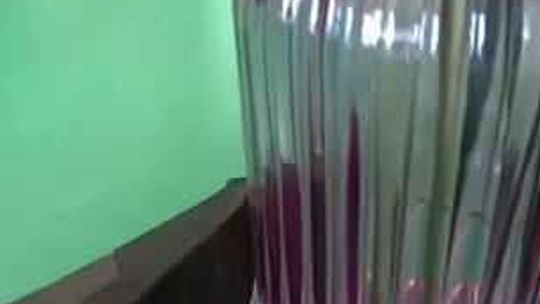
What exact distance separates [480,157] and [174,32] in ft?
0.772

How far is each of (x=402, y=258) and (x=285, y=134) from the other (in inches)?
0.94

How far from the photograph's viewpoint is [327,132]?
0.251ft

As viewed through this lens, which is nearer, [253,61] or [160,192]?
[253,61]

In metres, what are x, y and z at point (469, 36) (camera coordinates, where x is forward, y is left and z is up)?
(0.064, -0.023, 0.013)

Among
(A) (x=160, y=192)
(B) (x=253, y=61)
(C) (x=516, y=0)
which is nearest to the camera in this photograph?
(C) (x=516, y=0)

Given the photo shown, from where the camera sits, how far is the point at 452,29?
64 millimetres

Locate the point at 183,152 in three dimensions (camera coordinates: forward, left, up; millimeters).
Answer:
(198, 27, 0)

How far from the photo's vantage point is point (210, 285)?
0.086 m

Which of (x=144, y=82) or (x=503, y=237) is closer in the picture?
(x=503, y=237)

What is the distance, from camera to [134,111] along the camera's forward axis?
224mm

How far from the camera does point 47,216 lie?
17.4 cm

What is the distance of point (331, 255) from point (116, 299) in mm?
30

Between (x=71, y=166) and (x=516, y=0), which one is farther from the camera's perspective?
(x=71, y=166)

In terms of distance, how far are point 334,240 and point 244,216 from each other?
0.064 feet

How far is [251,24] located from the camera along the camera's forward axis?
81mm

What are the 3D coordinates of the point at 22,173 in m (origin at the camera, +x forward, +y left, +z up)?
(0.193, 0.074, -0.006)

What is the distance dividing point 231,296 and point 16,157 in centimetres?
13.2

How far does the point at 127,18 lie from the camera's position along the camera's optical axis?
304mm

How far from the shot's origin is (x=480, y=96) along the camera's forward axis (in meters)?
0.066

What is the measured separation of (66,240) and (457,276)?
0.117 meters

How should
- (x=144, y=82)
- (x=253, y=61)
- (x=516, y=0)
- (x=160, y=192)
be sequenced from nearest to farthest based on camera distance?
(x=516, y=0) < (x=253, y=61) < (x=160, y=192) < (x=144, y=82)

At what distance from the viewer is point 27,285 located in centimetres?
15.3
